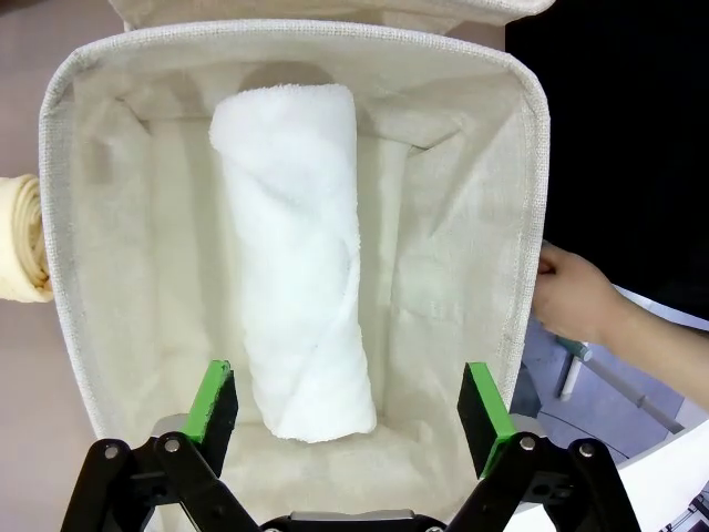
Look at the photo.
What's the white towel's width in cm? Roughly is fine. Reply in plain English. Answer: Side to side, the width of the white towel is about 6 cm.
